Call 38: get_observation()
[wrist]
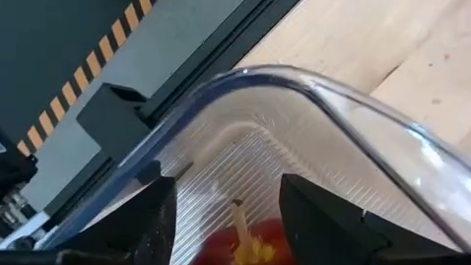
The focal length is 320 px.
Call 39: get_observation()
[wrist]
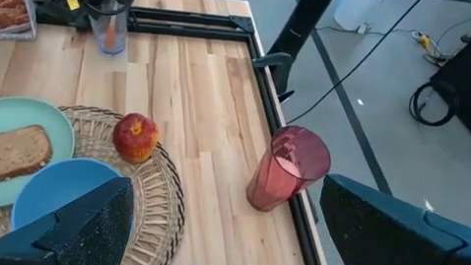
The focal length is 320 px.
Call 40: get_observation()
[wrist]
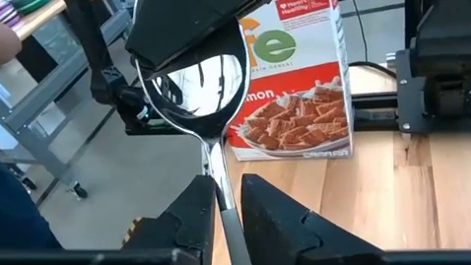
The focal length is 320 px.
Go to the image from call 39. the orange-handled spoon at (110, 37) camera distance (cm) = 62
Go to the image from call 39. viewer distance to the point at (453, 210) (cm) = 178
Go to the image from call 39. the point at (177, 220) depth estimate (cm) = 51
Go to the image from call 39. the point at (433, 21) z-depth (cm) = 291
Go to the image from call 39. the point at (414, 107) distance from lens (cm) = 214
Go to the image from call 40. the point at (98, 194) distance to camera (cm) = 191
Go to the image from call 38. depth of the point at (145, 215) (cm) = 7
